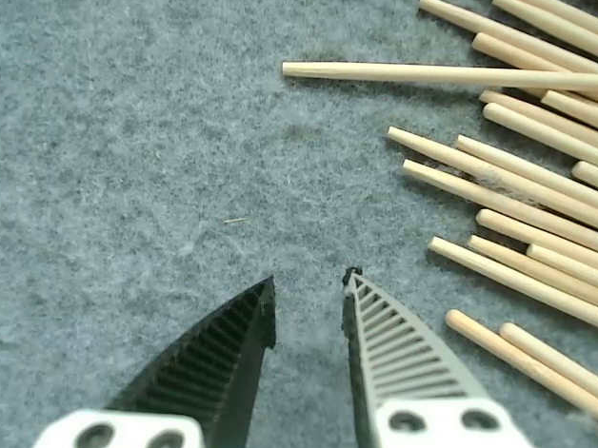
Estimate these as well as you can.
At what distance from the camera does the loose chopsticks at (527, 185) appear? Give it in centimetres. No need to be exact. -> The depth is 14 cm.
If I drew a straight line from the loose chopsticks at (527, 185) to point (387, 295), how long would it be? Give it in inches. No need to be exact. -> ~3 in
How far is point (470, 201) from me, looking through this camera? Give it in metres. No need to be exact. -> Maybe 0.14 m.
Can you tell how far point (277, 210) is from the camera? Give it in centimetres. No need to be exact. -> Approximately 15 cm.
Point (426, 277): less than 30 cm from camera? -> yes
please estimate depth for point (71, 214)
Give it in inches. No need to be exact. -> About 6 in.
